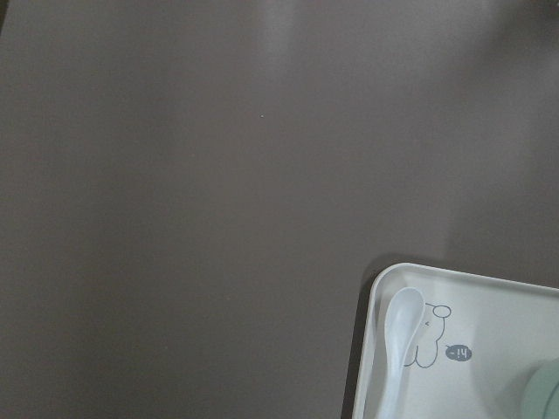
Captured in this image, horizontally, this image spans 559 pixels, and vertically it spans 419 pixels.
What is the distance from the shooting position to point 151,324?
0.36 m

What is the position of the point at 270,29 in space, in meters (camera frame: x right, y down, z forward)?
(-0.009, -0.178, 0.396)

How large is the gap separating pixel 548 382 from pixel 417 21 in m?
0.38

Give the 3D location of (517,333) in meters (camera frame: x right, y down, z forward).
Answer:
(0.243, 0.124, 0.415)

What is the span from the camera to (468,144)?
0.42 metres

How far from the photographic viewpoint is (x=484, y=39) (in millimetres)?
432

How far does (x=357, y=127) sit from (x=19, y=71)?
0.31 metres

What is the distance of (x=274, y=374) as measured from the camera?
37.7 cm

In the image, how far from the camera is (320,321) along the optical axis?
0.39m

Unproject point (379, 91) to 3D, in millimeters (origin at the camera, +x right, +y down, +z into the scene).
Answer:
(100, -122, 410)

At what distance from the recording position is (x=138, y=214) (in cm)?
36.7

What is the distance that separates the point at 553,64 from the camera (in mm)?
443

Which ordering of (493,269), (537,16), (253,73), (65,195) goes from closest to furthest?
(65,195) < (253,73) < (493,269) < (537,16)

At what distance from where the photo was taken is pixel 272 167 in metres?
0.39

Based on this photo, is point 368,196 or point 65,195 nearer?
point 65,195

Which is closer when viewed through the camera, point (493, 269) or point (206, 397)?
point (206, 397)

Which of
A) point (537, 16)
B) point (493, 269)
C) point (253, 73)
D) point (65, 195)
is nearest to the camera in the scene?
point (65, 195)

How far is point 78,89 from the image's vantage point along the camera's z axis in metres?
0.37

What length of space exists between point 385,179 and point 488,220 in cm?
11.9

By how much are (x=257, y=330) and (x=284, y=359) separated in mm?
37

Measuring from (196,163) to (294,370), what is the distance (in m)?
0.21

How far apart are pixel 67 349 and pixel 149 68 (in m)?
0.26

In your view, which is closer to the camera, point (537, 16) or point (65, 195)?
point (65, 195)
